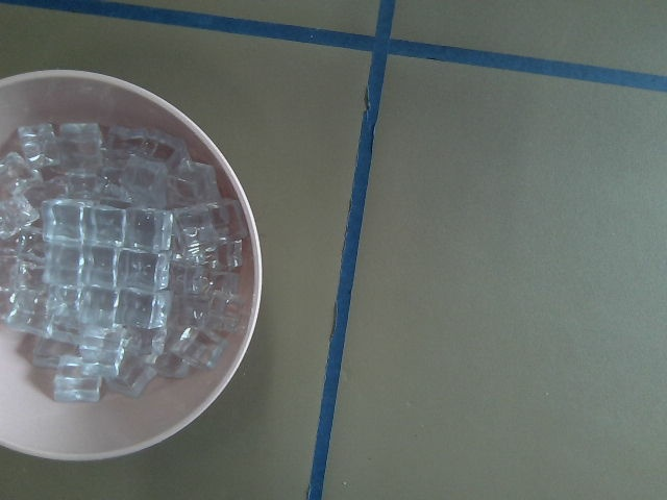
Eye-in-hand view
The picture puts the spot at pixel (158, 268) at a depth of 29 centimeters.
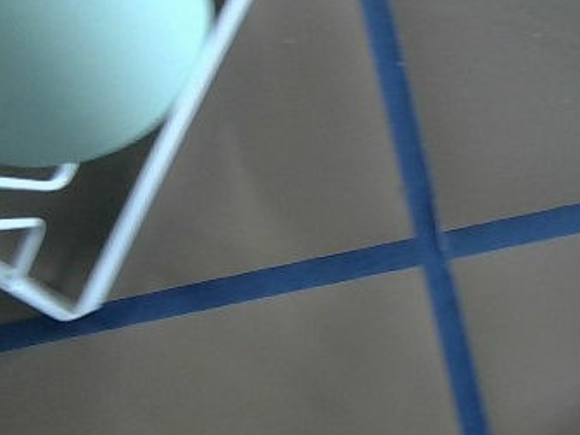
The picture puts the spot at pixel (287, 88) at a depth of 28 centimeters.
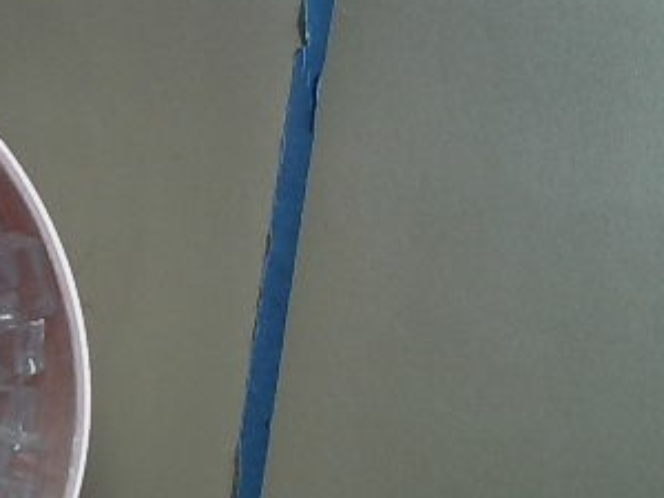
The picture puts the spot at pixel (253, 34) at a depth of 34 centimeters.
